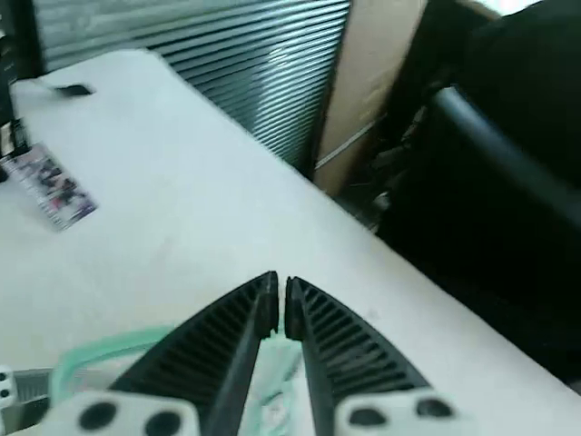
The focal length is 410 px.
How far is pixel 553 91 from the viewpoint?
1.569 ft

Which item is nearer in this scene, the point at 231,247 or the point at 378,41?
the point at 231,247

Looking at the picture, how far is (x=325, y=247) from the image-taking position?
1.746 ft

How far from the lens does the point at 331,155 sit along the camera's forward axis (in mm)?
1466

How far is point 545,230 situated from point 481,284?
0.152 meters

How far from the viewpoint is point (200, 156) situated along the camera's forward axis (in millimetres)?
584

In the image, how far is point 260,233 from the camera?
20.60 inches

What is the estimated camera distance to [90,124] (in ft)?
1.876

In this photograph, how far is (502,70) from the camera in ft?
1.729

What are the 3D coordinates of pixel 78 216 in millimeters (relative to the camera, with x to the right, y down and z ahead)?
(-256, -2, 474)

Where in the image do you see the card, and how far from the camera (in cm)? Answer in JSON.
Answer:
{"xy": [57, 191], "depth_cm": 46.8}

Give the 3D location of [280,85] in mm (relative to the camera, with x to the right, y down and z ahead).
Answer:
(-56, -368, 1140)

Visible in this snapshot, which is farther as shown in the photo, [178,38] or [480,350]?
[178,38]

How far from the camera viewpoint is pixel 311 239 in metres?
0.536

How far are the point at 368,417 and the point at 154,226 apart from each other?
46.0cm

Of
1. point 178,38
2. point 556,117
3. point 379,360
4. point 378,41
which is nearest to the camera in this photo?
point 379,360

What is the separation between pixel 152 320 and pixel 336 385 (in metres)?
0.378

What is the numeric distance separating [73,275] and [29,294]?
0.042 meters

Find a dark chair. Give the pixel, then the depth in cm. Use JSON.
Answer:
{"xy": [490, 173], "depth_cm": 46.0}
